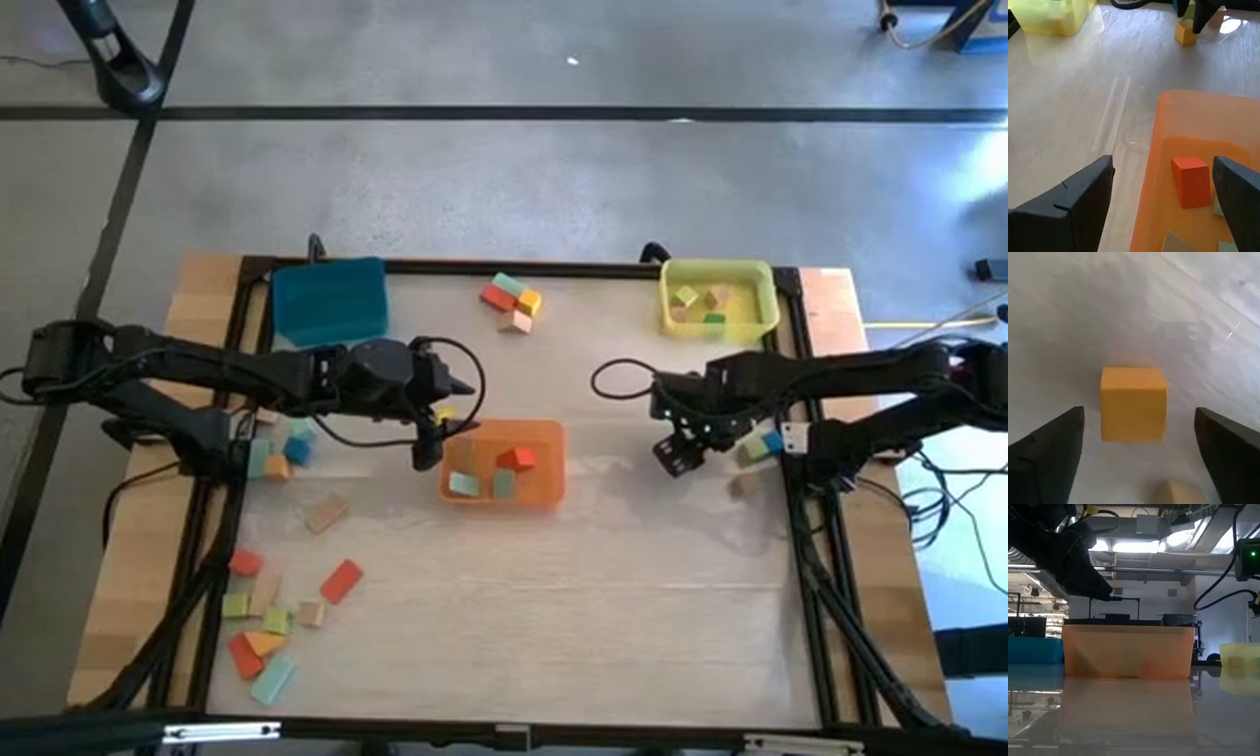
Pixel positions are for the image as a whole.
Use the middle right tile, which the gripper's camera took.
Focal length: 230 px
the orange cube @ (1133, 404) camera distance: 99 mm
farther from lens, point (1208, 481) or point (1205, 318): point (1208, 481)
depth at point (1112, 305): 120 mm
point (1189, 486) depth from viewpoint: 162 mm
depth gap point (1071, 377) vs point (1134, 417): 32 mm
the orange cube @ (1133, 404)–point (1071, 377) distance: 50 mm
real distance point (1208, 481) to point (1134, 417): 98 mm
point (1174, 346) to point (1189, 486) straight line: 101 mm
